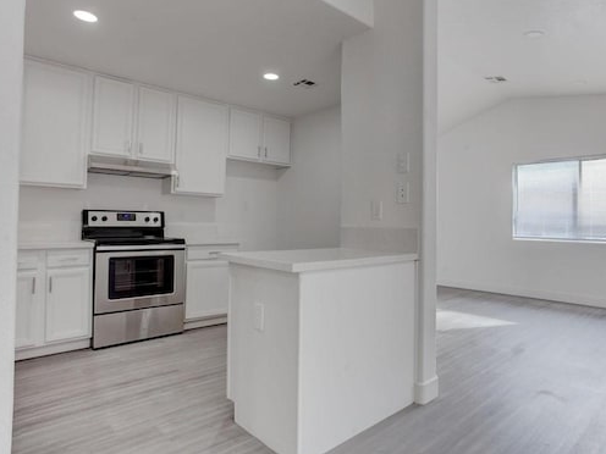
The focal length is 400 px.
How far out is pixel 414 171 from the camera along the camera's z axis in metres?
2.34

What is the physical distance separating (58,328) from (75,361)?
13.3 inches

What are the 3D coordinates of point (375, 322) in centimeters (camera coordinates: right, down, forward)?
(38, 50, 208)

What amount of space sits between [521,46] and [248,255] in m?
3.55

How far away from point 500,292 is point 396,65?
4609mm

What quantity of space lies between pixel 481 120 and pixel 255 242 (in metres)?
3.99

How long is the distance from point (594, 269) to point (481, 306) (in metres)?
1.58

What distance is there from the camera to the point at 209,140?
439 centimetres

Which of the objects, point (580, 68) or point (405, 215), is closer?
point (405, 215)

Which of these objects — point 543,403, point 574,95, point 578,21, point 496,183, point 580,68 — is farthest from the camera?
point 496,183

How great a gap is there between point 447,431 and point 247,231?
139 inches

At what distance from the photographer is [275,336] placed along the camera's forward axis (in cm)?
188

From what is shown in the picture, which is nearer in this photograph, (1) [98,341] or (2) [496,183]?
(1) [98,341]

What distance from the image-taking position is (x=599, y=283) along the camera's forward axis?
4866mm

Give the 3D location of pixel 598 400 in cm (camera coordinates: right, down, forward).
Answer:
(178, 105, 230)

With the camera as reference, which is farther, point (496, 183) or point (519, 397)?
point (496, 183)

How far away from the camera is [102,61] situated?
3.43 m

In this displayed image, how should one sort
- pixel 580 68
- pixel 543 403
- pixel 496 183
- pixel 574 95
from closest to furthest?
pixel 543 403, pixel 580 68, pixel 574 95, pixel 496 183

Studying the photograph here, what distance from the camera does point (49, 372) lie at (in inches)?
118

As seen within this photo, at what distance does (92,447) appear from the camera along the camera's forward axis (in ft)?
6.50

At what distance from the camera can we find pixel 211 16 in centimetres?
262

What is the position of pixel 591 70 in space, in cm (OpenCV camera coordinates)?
(311, -169, 403)

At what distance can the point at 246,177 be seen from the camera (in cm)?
508
